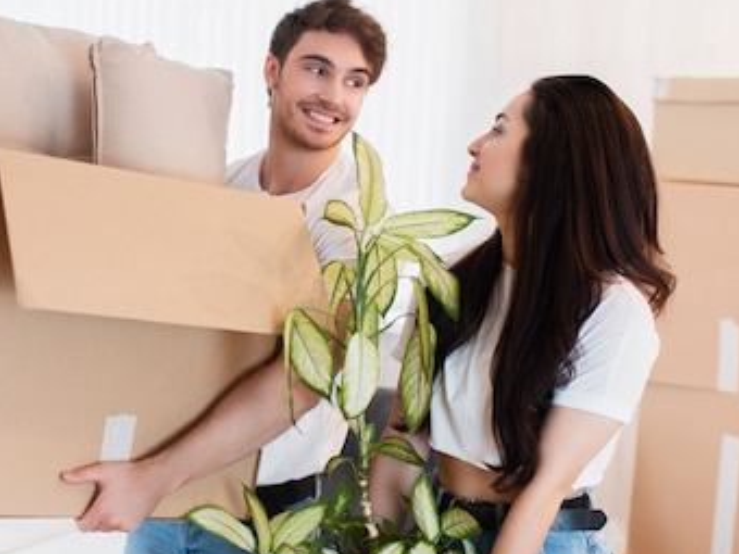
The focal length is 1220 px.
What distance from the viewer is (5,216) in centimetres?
115

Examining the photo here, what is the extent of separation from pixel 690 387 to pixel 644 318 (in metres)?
1.44

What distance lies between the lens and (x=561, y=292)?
1334 mm

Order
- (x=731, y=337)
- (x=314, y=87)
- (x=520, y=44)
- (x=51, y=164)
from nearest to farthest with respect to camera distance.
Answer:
(x=51, y=164), (x=314, y=87), (x=731, y=337), (x=520, y=44)

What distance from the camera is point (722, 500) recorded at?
2.72 m

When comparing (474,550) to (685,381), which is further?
(685,381)

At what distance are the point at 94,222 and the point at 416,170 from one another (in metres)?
2.33

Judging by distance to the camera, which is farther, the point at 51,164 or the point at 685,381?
the point at 685,381

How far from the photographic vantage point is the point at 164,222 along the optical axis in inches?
50.7

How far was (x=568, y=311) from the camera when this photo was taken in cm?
133

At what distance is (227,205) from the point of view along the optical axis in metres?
1.34

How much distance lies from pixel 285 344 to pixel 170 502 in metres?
0.29

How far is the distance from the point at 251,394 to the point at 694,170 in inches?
61.6

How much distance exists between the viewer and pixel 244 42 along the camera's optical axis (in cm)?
373

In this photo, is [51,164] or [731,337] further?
[731,337]

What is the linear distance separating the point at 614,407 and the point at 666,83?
1514 millimetres

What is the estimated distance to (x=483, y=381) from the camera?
1.40 m

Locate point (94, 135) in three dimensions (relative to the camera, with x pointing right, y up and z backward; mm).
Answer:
(-322, 166, -1413)

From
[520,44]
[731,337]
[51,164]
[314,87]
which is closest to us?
[51,164]

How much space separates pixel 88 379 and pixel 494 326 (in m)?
0.47

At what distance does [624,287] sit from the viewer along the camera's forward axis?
136cm

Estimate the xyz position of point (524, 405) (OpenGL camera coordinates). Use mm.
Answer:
(168, -139, -1326)

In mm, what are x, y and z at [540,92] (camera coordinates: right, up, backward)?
(189, 205, -1384)
